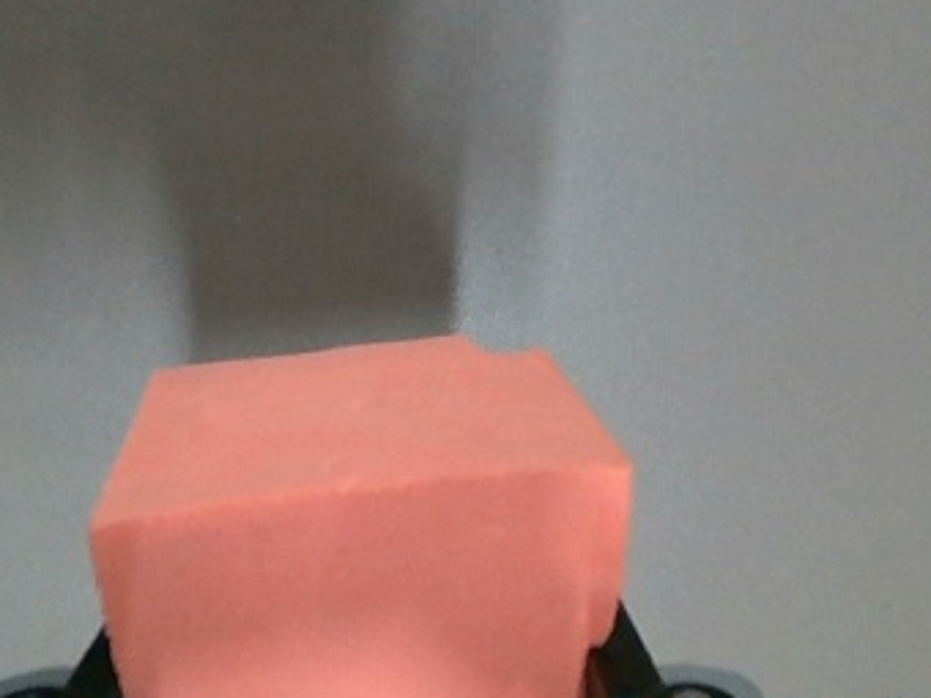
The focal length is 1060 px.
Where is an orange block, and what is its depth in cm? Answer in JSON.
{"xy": [360, 546], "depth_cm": 12.0}
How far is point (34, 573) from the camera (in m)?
0.252
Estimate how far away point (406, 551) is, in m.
0.121
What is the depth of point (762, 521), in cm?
27.4
